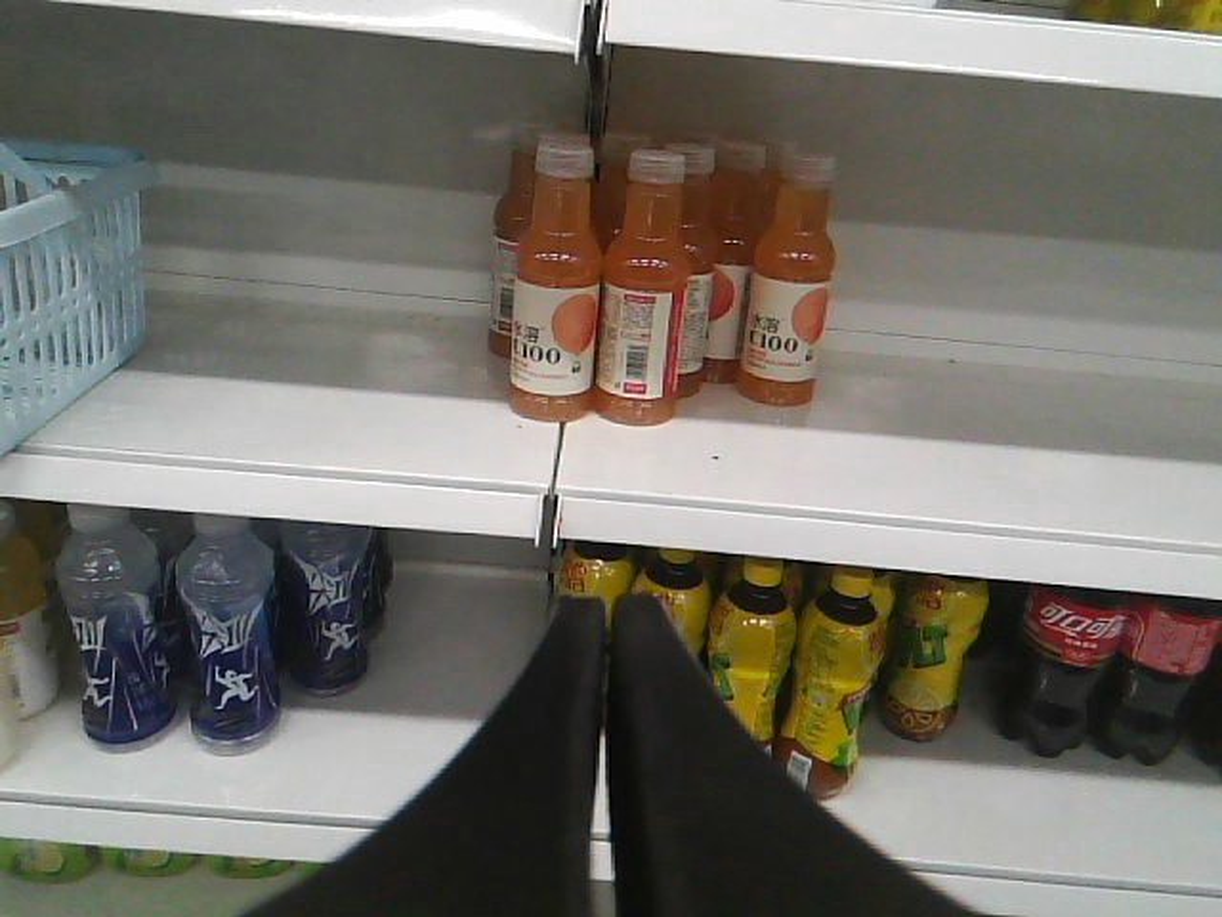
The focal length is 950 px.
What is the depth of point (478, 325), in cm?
89.0
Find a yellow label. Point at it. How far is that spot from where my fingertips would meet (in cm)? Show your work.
Where the fingertips would meet: pixel (609, 664), depth ~ 12.0 cm
Yellow label: pixel (749, 644), depth ~ 73.1 cm
Forward = object depth - fingertip depth = 73.1 - 12.0 = 61.1 cm
Right of the fingertips ~ 10.8 cm
Down from the fingertips ~ 13.7 cm
Total distance = sqrt(forward**2 + right**2 + down**2) = sqrt(61.1**2 + 10.8**2 + 13.7**2) = 63.5 cm
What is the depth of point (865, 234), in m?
0.882
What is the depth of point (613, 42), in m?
0.489
